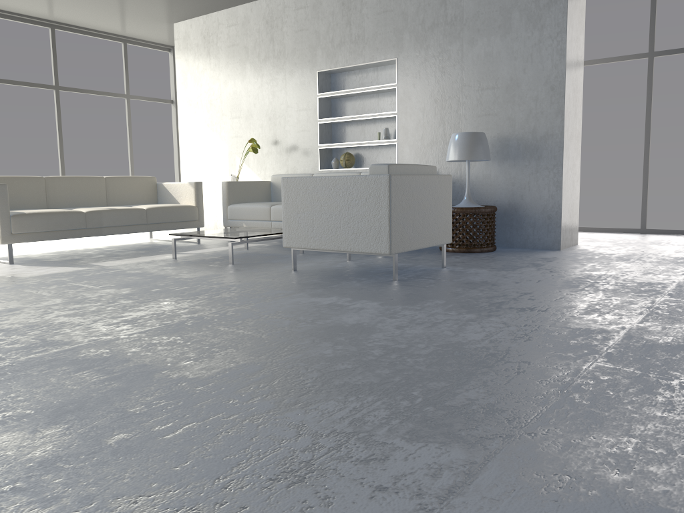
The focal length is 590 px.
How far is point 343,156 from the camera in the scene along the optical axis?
5916mm

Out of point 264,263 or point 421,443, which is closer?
point 421,443

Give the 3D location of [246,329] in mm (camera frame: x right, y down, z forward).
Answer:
(-365, 279, 2259)

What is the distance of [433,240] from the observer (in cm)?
363

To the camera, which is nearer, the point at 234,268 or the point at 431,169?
the point at 431,169

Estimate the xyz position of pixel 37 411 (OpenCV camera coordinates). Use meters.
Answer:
(-0.75, 0.38, 1.46)

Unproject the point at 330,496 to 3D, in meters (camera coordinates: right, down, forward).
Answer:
(-0.02, 0.42, 1.04)

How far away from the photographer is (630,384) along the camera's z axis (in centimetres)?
159

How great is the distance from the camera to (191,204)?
18.7 ft

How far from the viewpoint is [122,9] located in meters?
6.55

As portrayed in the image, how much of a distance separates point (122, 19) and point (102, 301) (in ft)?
17.1

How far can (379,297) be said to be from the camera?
285 centimetres

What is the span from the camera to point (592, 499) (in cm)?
102

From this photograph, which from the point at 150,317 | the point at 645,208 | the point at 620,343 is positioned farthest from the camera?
the point at 645,208

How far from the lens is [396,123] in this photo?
5.44 m

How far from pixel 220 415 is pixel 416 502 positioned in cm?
58

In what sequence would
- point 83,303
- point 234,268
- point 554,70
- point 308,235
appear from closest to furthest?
1. point 83,303
2. point 308,235
3. point 234,268
4. point 554,70

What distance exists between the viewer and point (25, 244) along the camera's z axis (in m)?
5.94

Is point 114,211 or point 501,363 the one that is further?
point 114,211

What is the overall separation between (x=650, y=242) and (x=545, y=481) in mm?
4736

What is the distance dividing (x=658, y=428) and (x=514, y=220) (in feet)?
12.2

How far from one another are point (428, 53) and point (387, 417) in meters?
4.40

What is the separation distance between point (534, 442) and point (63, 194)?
499cm
